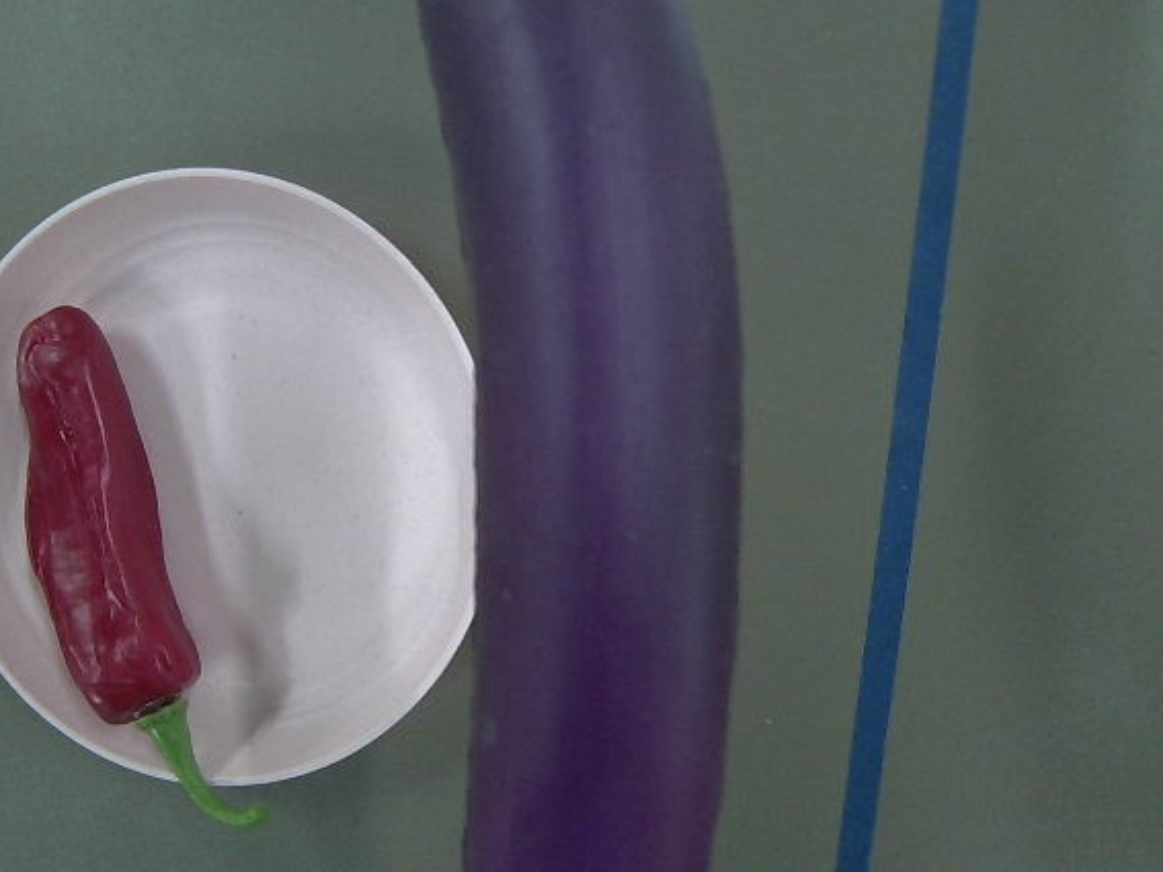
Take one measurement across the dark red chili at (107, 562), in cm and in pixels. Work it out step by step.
Physical size ≈ 15.9 cm
Edge pixels: (29, 323), (175, 772)
Size in the image = sqrt((175 - 29)^2 + (772 - 323)^2) = 472 px
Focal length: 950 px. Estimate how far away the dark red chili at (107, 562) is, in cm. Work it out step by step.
Depth = focal length * physical size / size in the image = 950 * 15.9 / 472 = 32.0 cm
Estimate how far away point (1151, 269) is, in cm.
27.8
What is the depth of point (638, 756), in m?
0.096
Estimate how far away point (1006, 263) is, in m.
0.286
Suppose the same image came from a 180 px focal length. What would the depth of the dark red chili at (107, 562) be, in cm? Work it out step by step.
Depth = focal length * physical size / size in the image = 180 * 15.9 / 472 = 6.1 cm
